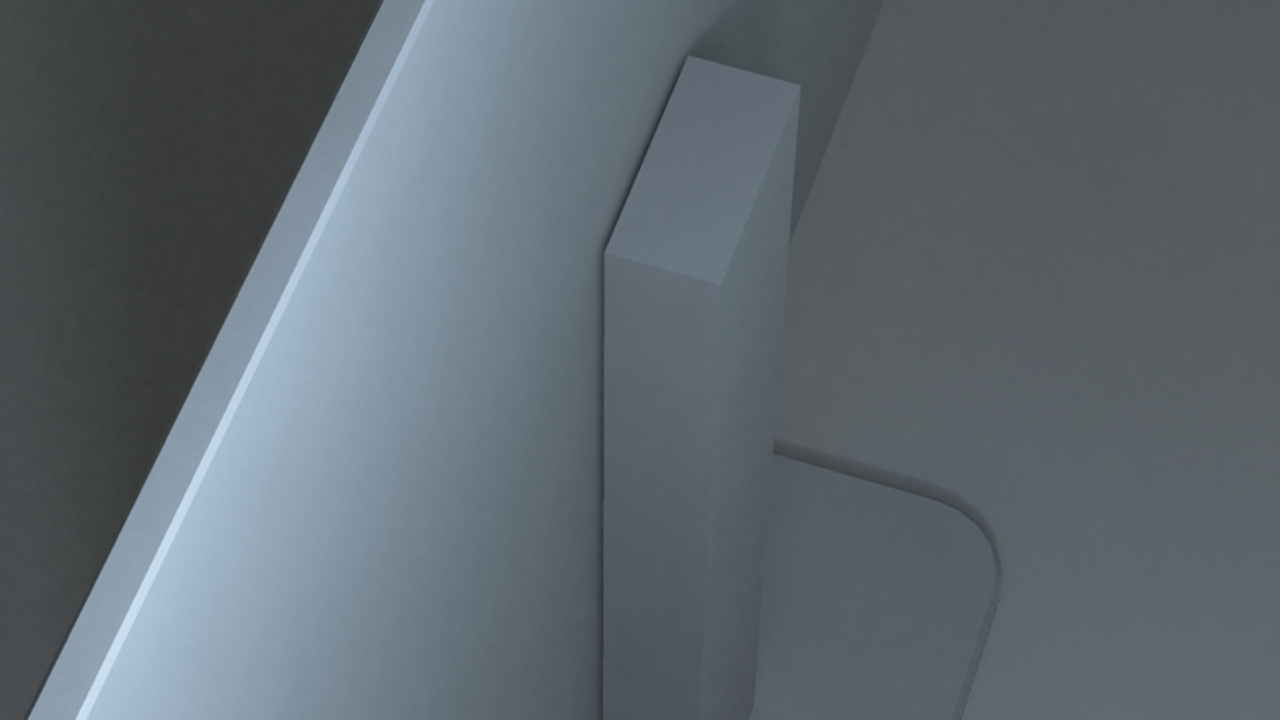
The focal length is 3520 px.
Which of these is closer to the viewer: the point at x=810, y=517 or the point at x=212, y=559? Reply in plain English. Answer: Of the point at x=212, y=559 and the point at x=810, y=517, the one nearer the lens is the point at x=212, y=559.
Estimate the distance from the camera to the point at x=1277, y=166. Reply in plain English. Answer: The z-distance from the camera to the point at x=1277, y=166 is 108.8 cm.
Guess how far the point at x=1134, y=325 is from the lens. Reply in plain English. Answer: Seen from the camera, the point at x=1134, y=325 lies at a depth of 105.3 cm.
